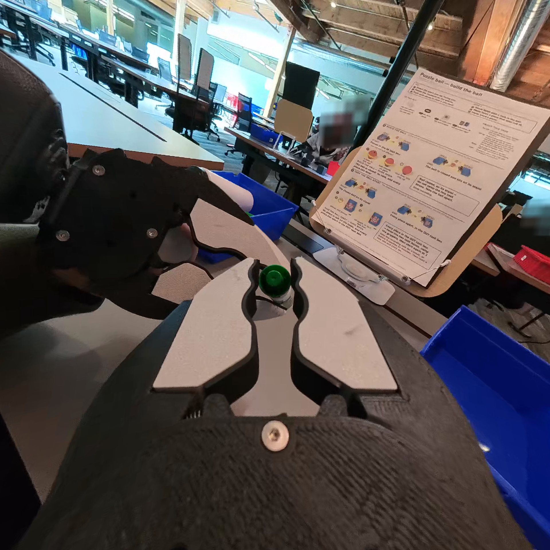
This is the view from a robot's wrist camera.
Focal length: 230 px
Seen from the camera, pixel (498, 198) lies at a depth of 45.2 cm.
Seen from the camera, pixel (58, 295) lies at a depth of 17.7 cm.
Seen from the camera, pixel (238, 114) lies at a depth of 420.2 cm.
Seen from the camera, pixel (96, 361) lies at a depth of 24.5 cm.
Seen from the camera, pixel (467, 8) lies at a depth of 287.9 cm.
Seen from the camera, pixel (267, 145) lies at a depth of 224.3 cm.
